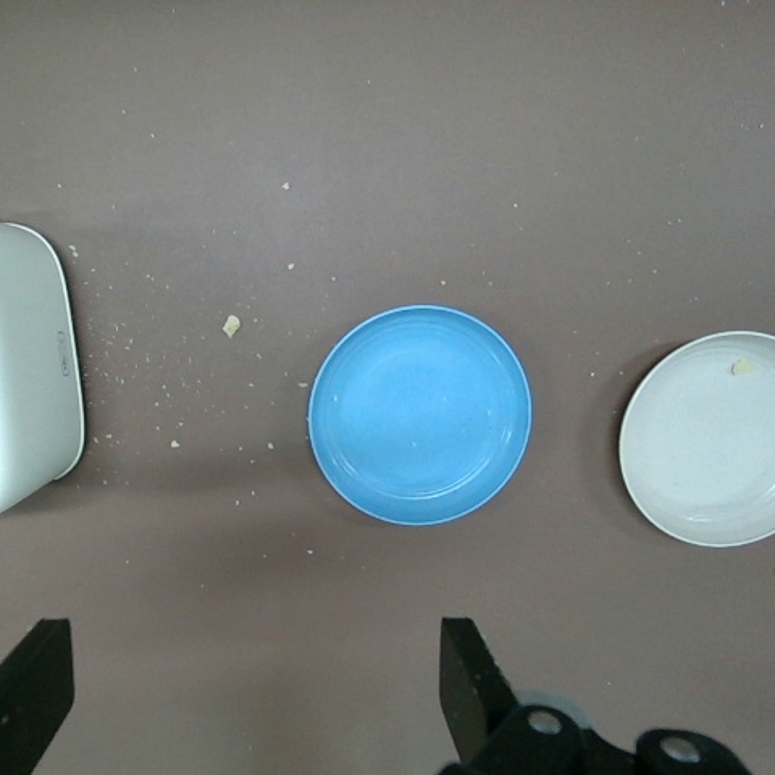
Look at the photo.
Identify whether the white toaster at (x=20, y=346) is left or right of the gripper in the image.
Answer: That's left.
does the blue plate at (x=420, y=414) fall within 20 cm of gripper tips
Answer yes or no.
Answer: no
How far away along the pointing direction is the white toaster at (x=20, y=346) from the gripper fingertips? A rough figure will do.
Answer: I'd say 29 cm.
